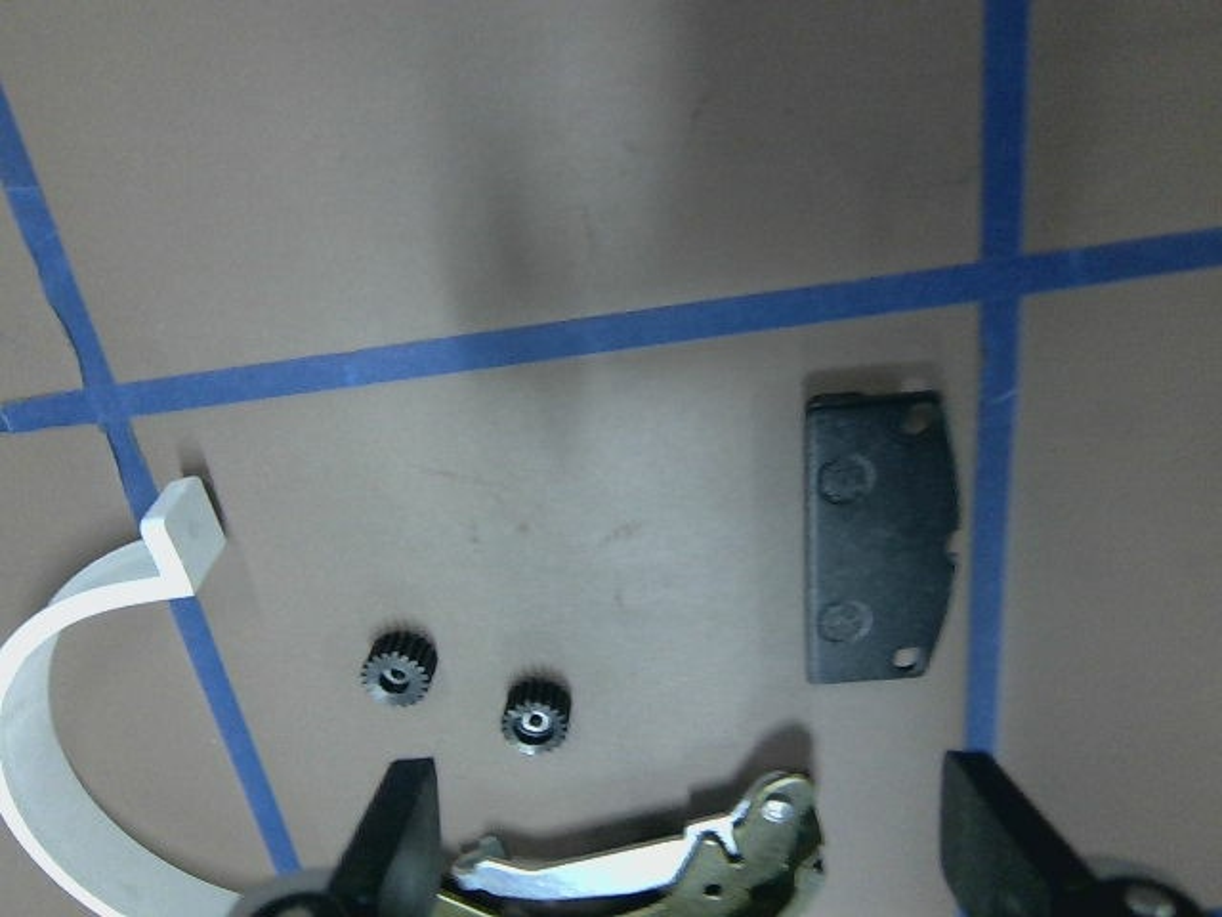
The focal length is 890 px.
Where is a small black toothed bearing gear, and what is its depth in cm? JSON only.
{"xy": [537, 715], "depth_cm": 27.9}
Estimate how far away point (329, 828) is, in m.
0.308
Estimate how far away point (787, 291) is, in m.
0.225
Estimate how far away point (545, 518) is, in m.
0.255
